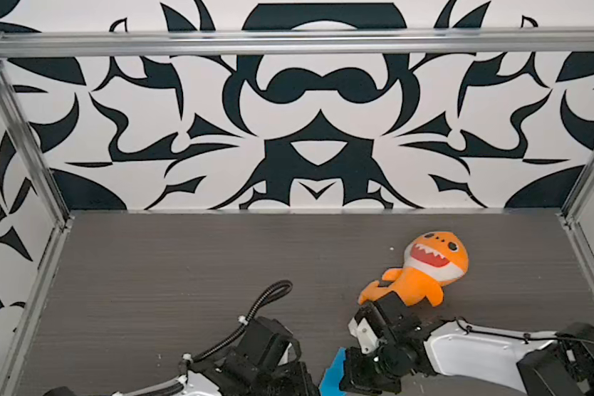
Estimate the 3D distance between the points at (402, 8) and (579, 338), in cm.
65.6
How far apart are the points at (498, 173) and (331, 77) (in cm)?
45.3
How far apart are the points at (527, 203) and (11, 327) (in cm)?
117.7
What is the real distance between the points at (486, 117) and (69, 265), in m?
0.949
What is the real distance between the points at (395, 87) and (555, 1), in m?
0.300
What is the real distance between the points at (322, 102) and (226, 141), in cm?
22.3
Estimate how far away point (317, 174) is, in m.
1.219
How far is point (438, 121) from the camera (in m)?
1.114
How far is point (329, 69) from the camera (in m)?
1.034
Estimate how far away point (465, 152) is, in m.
1.179
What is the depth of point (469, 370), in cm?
66.5
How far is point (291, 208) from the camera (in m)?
1.288
